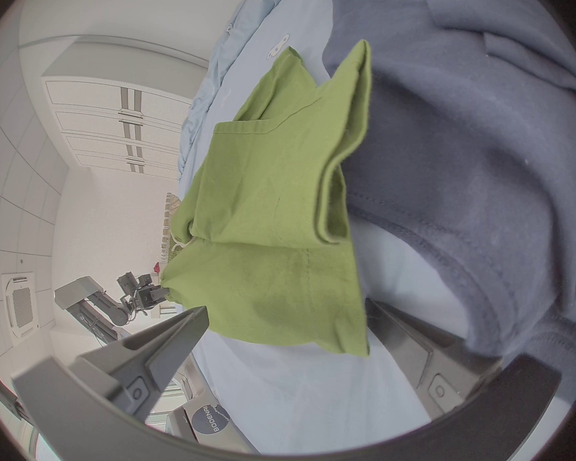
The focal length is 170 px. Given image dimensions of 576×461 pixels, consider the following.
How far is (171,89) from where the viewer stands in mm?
881

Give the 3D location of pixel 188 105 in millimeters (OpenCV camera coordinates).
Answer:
(-795, -997, 1038)

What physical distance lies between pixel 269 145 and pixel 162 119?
1.706 metres

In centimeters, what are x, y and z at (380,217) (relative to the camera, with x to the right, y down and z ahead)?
(3.7, -0.5, 6.3)

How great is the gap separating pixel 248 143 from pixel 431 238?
160mm

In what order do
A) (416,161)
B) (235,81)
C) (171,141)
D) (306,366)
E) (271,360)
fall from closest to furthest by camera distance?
(416,161) → (306,366) → (271,360) → (235,81) → (171,141)

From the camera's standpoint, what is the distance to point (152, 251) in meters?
2.510

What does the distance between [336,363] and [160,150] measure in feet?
7.271

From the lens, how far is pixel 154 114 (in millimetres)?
1015

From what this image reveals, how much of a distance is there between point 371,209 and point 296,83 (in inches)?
5.08

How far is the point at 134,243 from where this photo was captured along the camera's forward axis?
2240 millimetres

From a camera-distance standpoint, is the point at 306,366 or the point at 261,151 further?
the point at 261,151

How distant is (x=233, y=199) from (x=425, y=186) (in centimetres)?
15.8

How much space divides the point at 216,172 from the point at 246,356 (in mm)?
204

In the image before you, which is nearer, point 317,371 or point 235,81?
point 317,371

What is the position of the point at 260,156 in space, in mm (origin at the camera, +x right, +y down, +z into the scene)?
(-23, -62, 134)

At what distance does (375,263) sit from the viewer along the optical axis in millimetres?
70

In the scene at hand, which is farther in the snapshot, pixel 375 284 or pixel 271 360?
pixel 271 360

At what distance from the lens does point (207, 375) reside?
276 millimetres

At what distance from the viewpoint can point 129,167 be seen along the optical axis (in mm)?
1625

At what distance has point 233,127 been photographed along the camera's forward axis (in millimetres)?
163

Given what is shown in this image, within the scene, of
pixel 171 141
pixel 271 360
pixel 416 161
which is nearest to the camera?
pixel 416 161

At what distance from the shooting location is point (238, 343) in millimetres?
168
